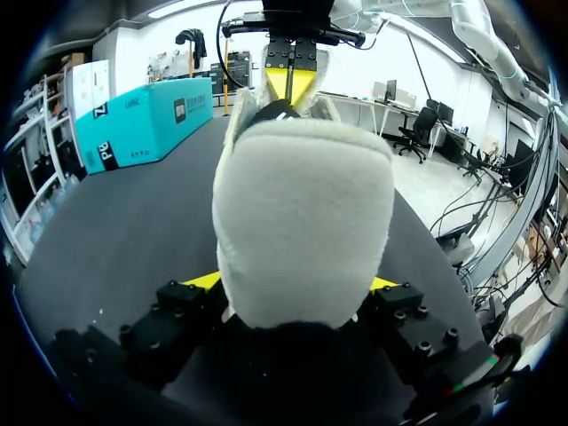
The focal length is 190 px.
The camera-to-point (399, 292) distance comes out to 67 mm.
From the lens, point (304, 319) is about 62 mm away.
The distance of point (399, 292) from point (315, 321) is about 40 mm.
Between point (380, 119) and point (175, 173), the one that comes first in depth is point (175, 173).
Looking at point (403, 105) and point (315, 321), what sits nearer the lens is point (315, 321).
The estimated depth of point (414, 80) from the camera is 2306 mm.
